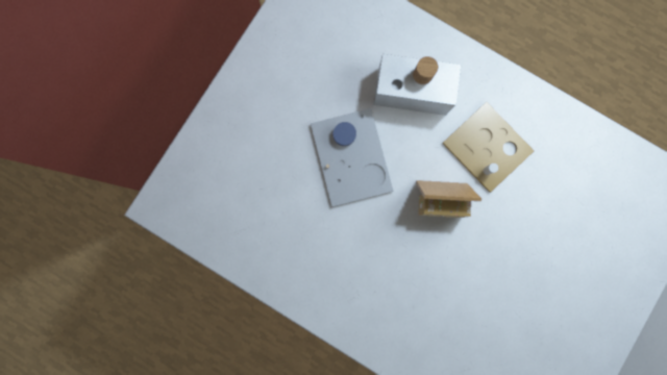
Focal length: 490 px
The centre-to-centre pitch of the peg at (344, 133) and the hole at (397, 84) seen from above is 4.8 in.
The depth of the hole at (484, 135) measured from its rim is 0.2 in.
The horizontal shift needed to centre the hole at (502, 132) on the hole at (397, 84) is 8.9 in.
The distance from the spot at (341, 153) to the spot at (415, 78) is 7.7 in.
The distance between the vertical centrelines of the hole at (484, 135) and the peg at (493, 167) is 2.7 in.
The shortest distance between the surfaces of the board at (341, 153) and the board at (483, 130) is 4.6 in.
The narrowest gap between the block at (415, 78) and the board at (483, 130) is 1.3 in.
